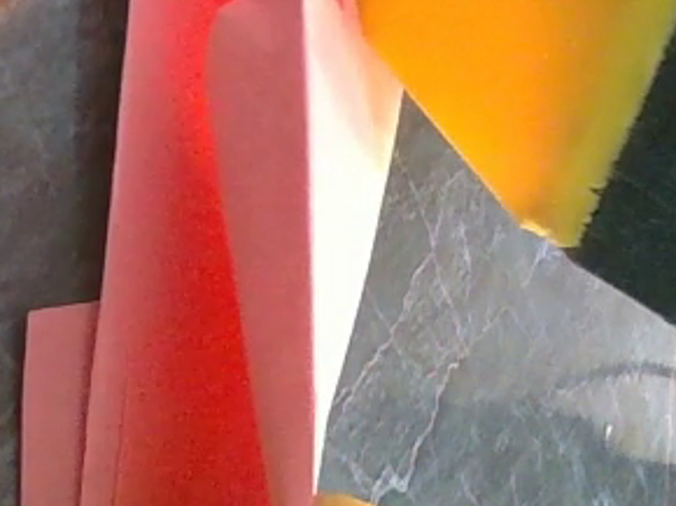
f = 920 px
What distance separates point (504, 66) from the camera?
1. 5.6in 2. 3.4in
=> 2.
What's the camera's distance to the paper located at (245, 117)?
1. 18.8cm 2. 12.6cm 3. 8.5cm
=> 3.
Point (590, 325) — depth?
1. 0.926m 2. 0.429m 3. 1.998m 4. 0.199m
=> 4.
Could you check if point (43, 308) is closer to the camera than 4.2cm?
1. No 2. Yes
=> 1.
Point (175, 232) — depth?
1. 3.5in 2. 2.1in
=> 1.
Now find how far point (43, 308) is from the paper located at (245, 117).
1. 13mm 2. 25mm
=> 2.
